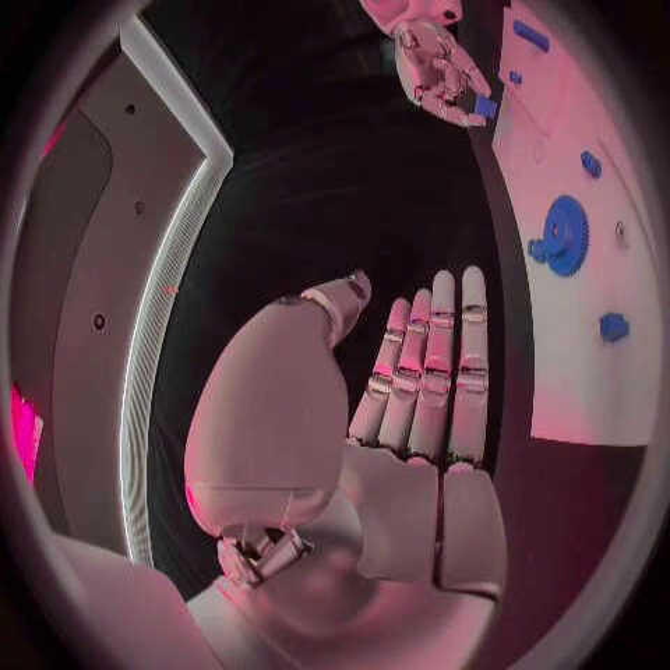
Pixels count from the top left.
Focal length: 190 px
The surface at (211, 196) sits 109.0 cm from the camera.
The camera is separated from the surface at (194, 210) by 101.2 cm.
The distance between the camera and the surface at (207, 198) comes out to 107.1 cm.
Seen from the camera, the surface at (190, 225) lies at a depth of 100.6 cm.
